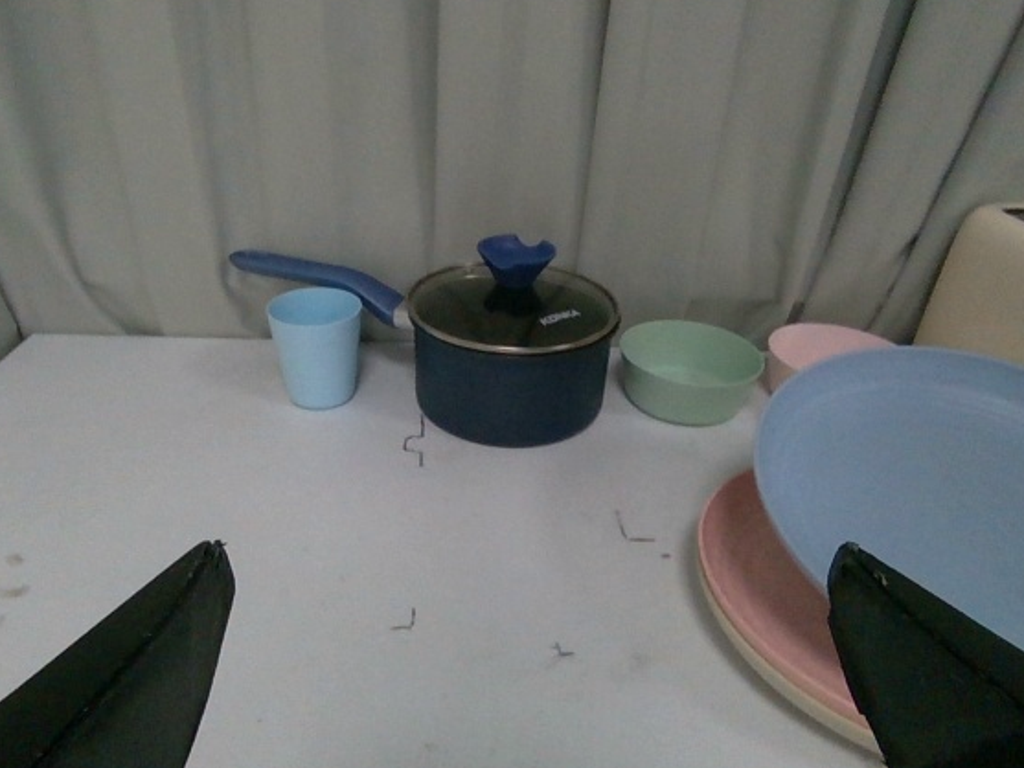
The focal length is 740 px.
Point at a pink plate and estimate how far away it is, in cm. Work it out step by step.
Pixel: (762, 577)
Edges: (709, 502), (848, 738)
Apparent size = √((848 - 709)² + (738 - 502)²) = 274 px
Physical size ≈ 15.3 cm
Distance = focal length × physical size / apparent size = 740 × 15.3 / 274 = 41.3 cm
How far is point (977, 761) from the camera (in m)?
0.075
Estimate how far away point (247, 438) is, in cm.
58.3
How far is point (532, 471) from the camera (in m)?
0.551
